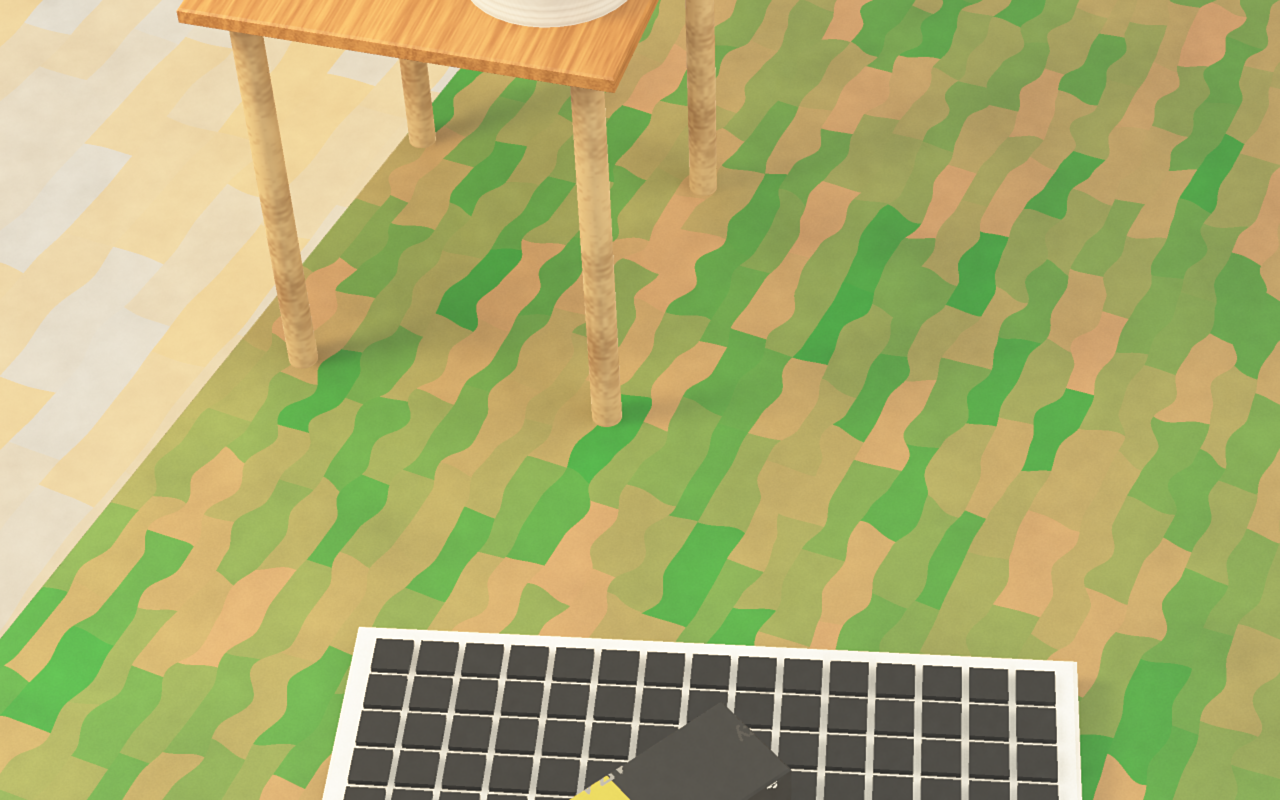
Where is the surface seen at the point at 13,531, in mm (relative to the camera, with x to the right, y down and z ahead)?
(-538, 113, 2223)

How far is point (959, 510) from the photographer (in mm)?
1147

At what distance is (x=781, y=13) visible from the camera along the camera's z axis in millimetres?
1404

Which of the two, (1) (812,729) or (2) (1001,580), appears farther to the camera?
(2) (1001,580)

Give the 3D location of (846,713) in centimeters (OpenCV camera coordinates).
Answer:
(8.4, 12.7, 104.9)

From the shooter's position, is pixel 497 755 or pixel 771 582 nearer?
pixel 497 755

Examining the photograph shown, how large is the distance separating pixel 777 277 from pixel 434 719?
0.316 m

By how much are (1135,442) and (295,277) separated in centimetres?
39.0

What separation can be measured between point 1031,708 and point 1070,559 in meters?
0.099

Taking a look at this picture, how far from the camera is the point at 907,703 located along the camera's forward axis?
3.451 ft

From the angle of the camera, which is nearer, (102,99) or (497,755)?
(497,755)

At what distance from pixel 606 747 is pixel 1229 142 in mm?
497

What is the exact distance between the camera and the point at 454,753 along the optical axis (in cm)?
104.2

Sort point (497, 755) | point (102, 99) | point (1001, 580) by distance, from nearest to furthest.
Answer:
point (497, 755)
point (1001, 580)
point (102, 99)

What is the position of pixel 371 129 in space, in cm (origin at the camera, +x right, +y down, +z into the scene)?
(-26.8, -27.0, 258.6)

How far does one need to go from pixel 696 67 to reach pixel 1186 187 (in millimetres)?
257

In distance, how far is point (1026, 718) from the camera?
1045mm

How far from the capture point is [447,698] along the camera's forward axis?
41.79 inches

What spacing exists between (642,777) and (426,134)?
1.820ft

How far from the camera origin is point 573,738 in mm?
1045

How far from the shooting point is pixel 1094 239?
1268 mm

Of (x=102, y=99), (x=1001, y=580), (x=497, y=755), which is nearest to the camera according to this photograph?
(x=497, y=755)

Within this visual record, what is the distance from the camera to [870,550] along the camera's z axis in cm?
113.2
